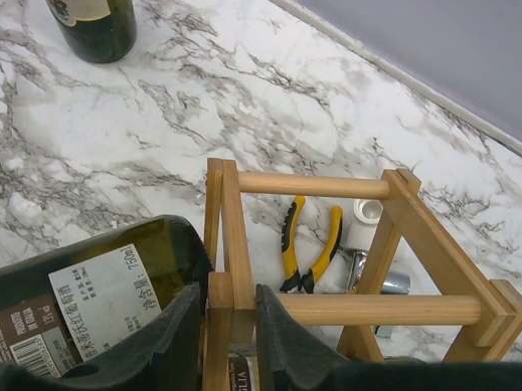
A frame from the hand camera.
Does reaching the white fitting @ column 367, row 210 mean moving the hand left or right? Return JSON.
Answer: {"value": "right"}
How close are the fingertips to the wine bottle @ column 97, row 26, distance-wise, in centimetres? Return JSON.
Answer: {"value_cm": 31.7}
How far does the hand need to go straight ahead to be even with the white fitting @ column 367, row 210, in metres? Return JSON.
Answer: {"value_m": 0.182}
